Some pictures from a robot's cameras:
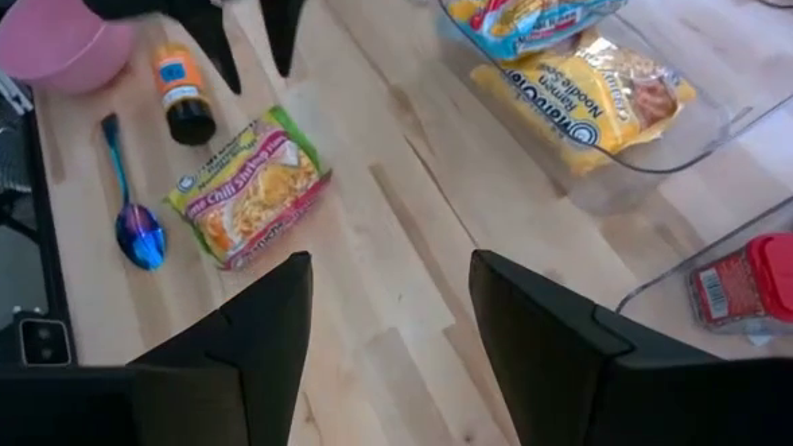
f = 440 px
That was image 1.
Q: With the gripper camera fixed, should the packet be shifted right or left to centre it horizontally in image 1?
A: right
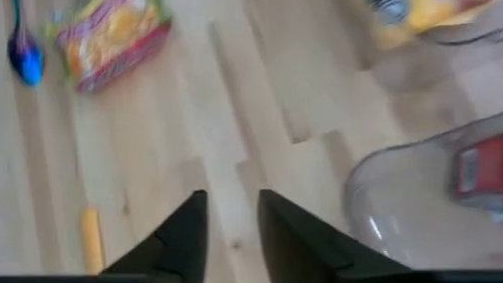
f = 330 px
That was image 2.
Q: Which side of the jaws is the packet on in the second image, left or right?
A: left
